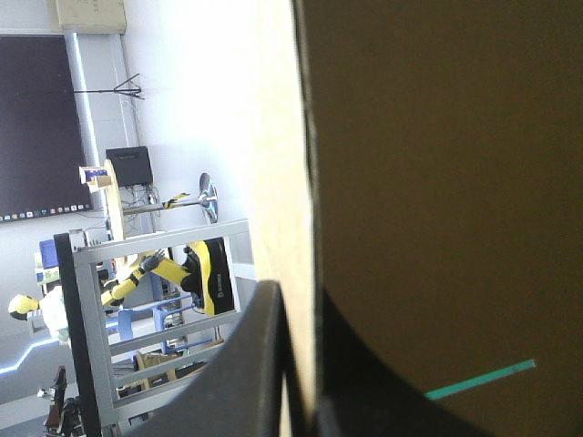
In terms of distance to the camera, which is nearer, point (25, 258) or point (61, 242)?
point (61, 242)

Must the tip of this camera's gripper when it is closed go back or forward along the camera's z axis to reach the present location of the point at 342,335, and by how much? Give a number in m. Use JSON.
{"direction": "back", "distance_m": 0.032}

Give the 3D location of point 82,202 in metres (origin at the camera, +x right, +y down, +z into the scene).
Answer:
(-1.979, 0.064, 4.371)

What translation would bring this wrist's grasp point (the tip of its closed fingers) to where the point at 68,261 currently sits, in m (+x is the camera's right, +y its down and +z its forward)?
(-0.542, 0.131, 1.000)

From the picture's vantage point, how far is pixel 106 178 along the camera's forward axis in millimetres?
3114

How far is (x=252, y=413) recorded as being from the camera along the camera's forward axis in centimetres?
6.3

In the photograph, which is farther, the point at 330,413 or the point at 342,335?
the point at 342,335

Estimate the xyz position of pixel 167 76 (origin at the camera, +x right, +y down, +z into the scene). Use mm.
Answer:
(-946, -942, 3546)

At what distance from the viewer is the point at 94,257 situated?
117.5cm

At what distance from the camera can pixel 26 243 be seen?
415.8 centimetres

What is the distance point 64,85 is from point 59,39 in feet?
1.416

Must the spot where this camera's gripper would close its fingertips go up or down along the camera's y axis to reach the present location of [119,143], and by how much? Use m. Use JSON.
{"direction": "up", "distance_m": 0.558}

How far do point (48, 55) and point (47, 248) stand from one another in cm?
182.9

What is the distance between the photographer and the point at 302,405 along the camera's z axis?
0.269 ft

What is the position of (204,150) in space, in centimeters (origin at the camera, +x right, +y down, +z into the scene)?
(-58.6, -31.9, 316.6)

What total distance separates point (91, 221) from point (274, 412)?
475.4 centimetres

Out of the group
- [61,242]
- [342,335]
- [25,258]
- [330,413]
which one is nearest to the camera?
[330,413]

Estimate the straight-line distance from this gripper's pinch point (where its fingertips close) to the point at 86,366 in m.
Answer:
1.202

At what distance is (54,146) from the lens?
13.978ft

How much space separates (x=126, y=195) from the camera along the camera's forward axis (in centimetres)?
420.5

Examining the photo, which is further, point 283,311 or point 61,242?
point 61,242

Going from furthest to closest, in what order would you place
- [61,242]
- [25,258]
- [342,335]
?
[25,258]
[61,242]
[342,335]

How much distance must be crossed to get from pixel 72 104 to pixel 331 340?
189.60 inches

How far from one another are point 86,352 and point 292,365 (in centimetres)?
121.4

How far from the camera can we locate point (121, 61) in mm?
4572

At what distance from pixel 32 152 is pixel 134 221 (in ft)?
3.593

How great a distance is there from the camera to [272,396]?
0.071m
